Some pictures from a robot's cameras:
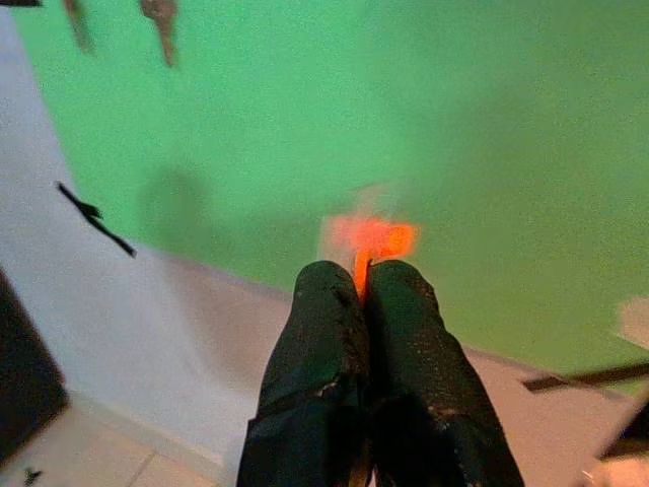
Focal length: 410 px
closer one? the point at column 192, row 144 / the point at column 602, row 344 point at column 602, row 344
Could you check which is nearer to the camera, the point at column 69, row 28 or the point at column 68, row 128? point at column 69, row 28
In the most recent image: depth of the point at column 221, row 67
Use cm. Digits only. 29.2
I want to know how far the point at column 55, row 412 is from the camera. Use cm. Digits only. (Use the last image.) 84.8
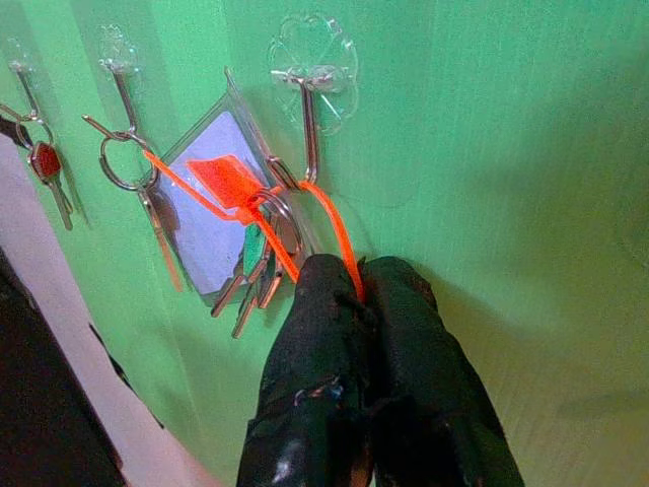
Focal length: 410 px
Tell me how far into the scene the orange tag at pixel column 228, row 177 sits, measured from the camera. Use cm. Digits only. 11.8
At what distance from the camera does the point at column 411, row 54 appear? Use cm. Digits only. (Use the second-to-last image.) 23.3
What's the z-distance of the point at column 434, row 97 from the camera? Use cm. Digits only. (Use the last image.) 8.2
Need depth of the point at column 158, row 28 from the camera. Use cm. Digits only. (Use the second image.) 12.4
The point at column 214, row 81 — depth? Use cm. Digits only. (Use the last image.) 11.6
